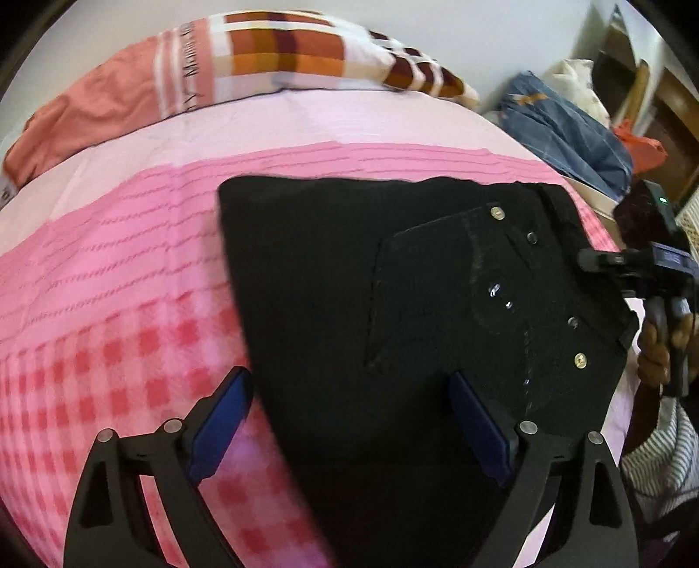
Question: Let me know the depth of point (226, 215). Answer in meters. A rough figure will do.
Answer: 0.13 m

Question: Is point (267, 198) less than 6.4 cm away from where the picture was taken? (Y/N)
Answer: N

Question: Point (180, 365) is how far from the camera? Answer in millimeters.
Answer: 106 mm

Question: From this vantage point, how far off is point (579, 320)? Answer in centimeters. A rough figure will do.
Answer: 13 cm

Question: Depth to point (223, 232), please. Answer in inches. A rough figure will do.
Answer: 5 in

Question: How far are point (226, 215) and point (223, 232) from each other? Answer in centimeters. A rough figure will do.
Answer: 1 cm

